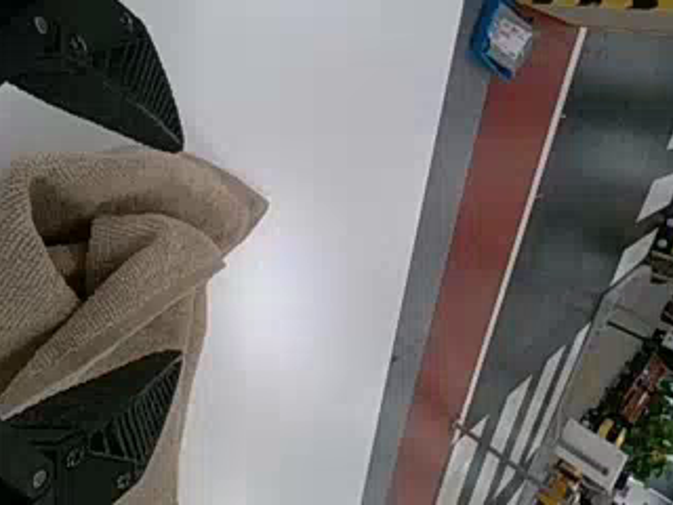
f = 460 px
the point at (337, 341) depth estimate: 0.50 m
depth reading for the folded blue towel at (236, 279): no folded blue towel visible
depth of the folded towel at (135, 230): 0.25 m
